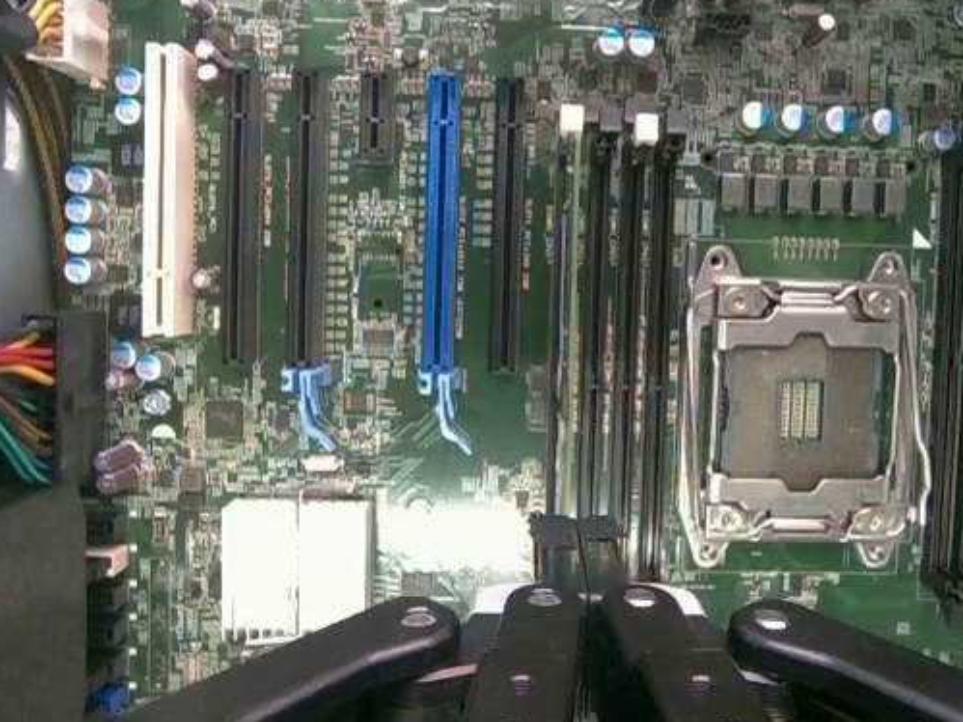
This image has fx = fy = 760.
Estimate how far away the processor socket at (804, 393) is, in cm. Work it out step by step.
Actual span ≈ 8.3 cm
Edge pixels: (803, 538), (806, 280)
Span in pixels = √((806 − 803)² + (538 − 280)²) = 258 px
Distance = focal length × actual span ÷ span in pixels = 760 × 8.3 ÷ 258 = 24.4 cm
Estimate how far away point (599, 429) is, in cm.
24.2
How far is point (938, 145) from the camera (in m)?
0.24
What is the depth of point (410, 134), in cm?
23.8
